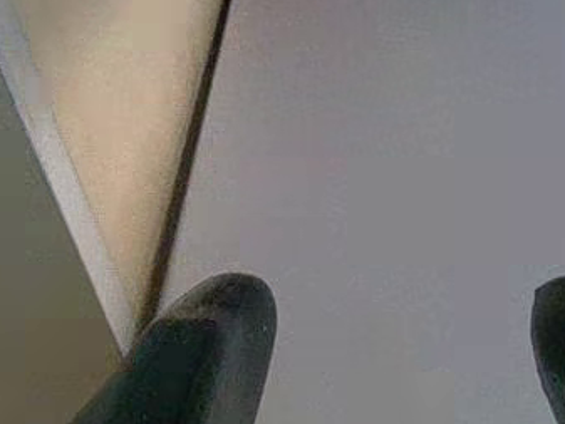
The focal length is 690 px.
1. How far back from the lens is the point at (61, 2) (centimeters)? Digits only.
25
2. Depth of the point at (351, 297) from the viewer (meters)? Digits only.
0.25
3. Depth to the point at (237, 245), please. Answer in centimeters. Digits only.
29
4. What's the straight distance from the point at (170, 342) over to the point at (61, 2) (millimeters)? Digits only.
202
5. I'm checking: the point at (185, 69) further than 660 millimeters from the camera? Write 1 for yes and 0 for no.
0
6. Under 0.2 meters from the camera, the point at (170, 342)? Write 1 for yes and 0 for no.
1
